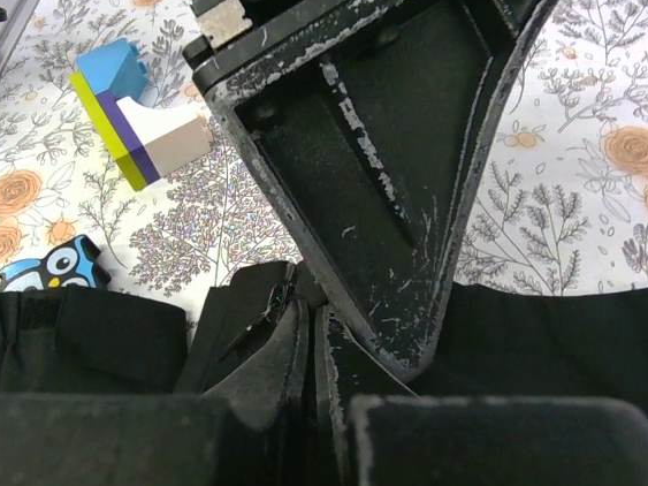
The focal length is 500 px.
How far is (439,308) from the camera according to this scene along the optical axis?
0.403 ft

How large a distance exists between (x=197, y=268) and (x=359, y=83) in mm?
203

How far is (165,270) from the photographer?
0.289 meters

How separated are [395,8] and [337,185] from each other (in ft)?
0.124

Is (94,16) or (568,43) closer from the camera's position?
(568,43)

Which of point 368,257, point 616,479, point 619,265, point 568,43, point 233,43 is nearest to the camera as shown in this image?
point 616,479

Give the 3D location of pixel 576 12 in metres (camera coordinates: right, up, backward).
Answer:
(0.192, 0.176, -0.382)

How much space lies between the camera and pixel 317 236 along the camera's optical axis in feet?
0.368

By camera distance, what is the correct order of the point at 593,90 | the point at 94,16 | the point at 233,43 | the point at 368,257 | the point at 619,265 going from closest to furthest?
the point at 233,43, the point at 368,257, the point at 619,265, the point at 593,90, the point at 94,16

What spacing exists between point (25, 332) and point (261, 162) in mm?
192

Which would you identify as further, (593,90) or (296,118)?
(593,90)

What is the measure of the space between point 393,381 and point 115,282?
0.240 metres

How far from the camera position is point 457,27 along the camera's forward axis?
0.109 meters

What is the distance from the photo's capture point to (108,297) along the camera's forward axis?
243mm

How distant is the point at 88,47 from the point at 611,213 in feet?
1.335

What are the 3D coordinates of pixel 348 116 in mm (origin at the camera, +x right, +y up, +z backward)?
(5, 26, -105)

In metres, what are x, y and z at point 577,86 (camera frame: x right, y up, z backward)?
(0.172, 0.106, -0.340)

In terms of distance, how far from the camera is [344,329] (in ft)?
0.387

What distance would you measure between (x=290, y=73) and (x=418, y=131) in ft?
0.107

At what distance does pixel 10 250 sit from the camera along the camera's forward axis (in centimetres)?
30.5

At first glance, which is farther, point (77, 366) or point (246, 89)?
point (77, 366)

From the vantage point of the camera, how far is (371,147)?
0.355 feet

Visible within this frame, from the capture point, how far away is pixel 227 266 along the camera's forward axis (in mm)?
287
